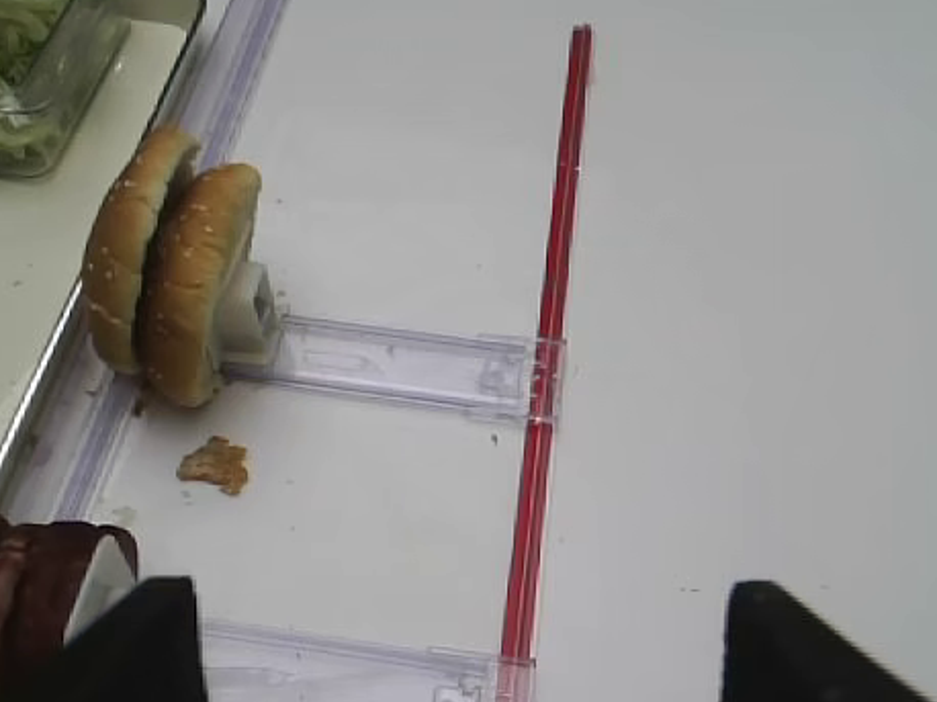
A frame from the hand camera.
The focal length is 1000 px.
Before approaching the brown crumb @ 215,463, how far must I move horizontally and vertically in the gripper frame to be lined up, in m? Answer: Shift 0.091 m left and 0.093 m down.
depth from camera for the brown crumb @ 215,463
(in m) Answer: The depth is 0.374 m.
